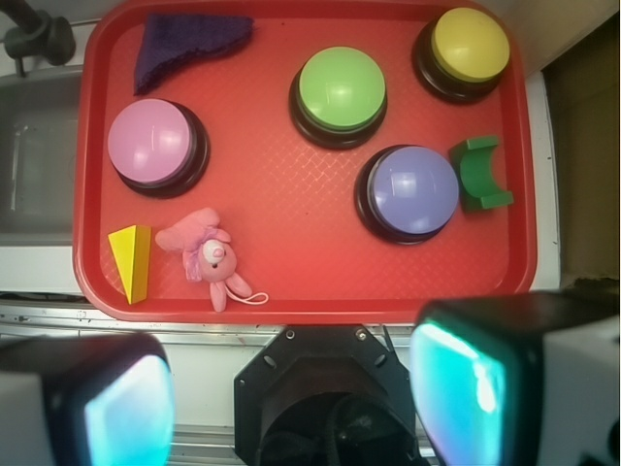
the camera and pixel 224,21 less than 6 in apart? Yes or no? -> no
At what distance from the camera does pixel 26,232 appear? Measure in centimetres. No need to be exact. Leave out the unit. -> 30
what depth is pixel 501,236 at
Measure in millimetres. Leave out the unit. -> 287
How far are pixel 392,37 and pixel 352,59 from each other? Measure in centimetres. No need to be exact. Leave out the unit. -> 7
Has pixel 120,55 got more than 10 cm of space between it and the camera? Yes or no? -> yes
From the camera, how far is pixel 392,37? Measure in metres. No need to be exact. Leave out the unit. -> 0.29
